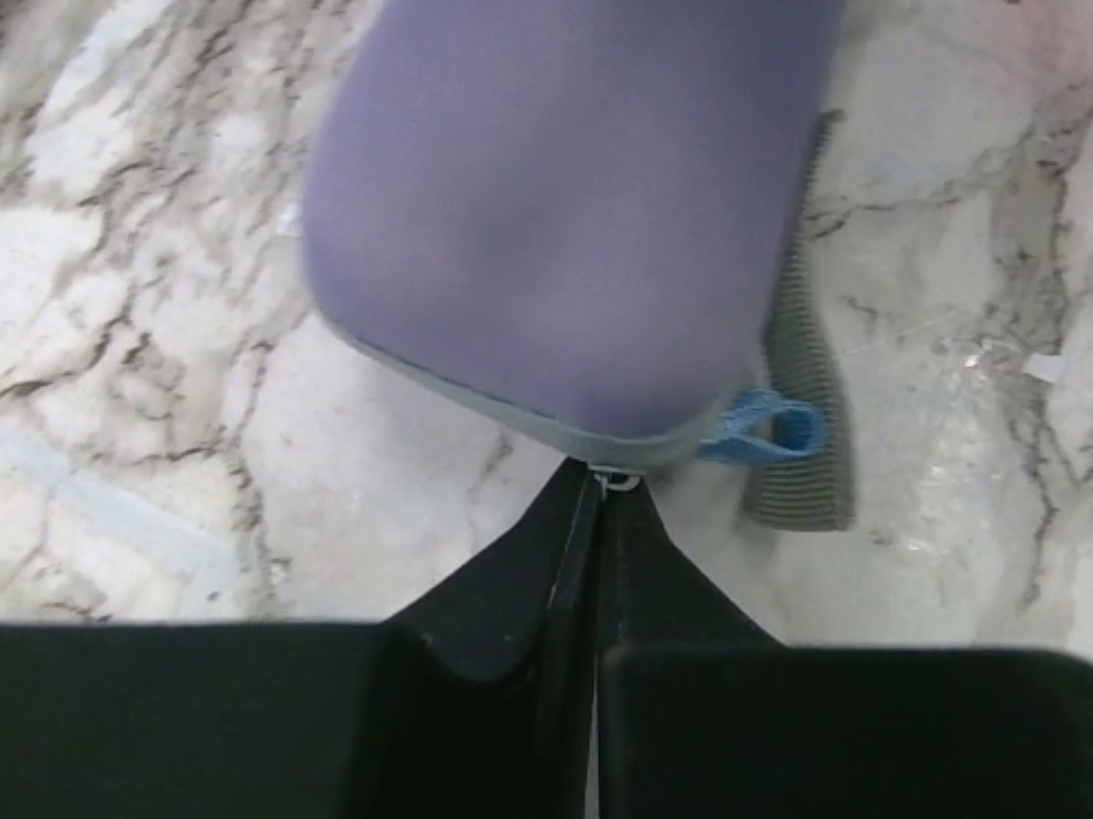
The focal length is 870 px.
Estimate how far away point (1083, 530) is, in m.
0.156
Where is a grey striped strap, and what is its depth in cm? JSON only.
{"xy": [813, 371], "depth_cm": 16.0}
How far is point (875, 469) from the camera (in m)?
0.158
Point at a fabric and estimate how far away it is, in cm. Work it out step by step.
Pixel: (584, 129)
Edge pixels: (349, 74), (807, 172)
Apparent size = sqrt((807 - 349)**2 + (172 - 74)**2) = 468 px
Actual size ~ 6.2 cm
Depth = focal length * actual size / apparent size = 870 * 6.2 / 468 = 11.5 cm
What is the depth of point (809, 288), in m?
0.166
